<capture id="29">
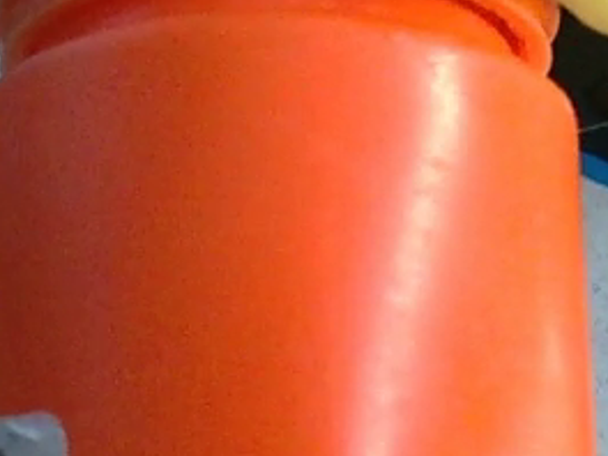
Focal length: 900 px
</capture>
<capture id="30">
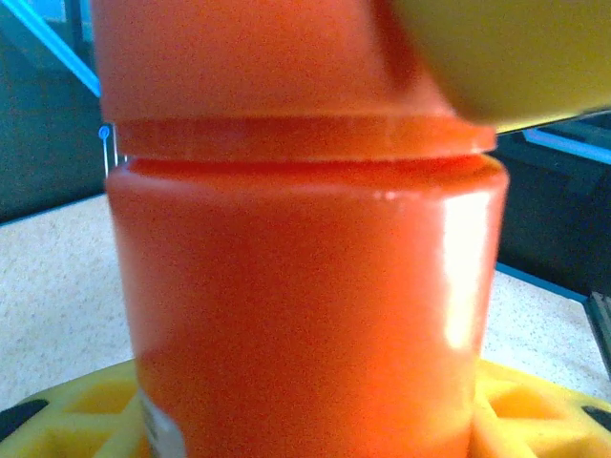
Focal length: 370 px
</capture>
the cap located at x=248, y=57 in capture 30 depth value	40 millimeters
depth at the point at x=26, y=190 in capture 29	61 millimeters
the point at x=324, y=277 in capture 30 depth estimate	42 millimeters
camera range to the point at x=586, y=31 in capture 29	132 millimeters
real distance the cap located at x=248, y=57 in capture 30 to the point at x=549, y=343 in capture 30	547 millimeters
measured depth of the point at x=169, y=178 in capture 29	56 millimeters
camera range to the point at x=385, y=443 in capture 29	55 millimeters
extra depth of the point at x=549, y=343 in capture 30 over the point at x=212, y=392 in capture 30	412 millimeters
